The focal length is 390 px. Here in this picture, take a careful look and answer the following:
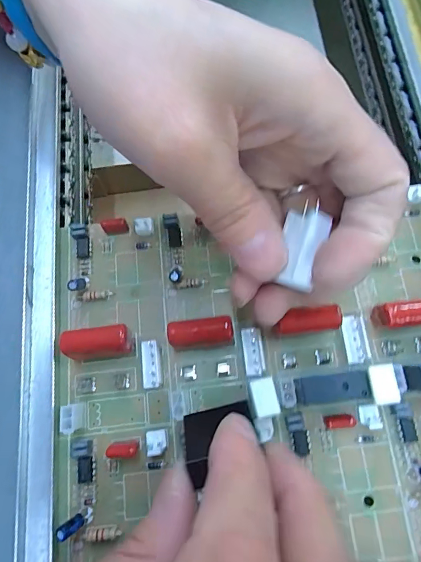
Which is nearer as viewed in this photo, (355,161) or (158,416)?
(355,161)

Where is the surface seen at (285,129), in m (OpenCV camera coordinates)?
(0.021, -0.042, 0.106)

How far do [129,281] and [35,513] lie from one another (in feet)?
0.322

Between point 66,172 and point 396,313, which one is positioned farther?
point 66,172

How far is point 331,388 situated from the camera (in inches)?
5.91

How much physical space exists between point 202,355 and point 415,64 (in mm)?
191

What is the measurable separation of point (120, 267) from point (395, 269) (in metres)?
0.131

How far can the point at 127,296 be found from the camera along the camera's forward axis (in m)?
0.188

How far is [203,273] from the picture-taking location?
0.188 m

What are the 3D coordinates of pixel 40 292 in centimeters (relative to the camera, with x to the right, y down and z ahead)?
(-7.8, 0.5, 18.4)

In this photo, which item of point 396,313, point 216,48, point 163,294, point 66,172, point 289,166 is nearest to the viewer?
point 216,48

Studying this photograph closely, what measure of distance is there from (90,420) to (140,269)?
0.070m

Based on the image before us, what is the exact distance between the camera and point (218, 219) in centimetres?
12.3

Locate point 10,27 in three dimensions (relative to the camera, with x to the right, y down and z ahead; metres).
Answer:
(-0.078, -0.099, 0.149)

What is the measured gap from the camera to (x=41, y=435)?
170mm

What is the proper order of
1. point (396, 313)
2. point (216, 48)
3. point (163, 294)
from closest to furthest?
1. point (216, 48)
2. point (396, 313)
3. point (163, 294)

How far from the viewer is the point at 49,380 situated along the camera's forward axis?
0.176m

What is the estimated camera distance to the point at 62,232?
19.6 cm

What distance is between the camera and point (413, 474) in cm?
16.3

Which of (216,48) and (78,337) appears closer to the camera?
(216,48)

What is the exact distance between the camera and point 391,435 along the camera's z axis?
16.7cm

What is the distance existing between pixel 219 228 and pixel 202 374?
7.8 centimetres

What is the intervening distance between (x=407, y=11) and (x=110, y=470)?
0.917ft
